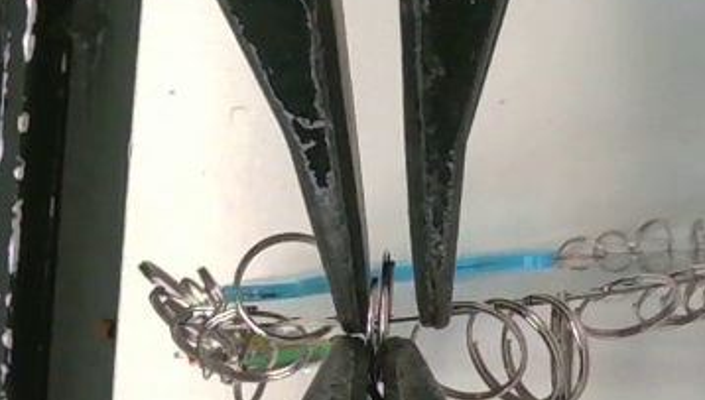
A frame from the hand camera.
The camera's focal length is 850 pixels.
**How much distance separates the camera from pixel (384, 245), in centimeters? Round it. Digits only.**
30

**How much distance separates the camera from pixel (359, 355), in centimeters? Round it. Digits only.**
13

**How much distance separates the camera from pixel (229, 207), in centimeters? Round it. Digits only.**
31

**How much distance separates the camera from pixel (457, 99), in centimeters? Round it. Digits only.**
12

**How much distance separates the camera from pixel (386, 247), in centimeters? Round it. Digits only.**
30

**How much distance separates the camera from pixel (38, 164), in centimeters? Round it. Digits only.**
33

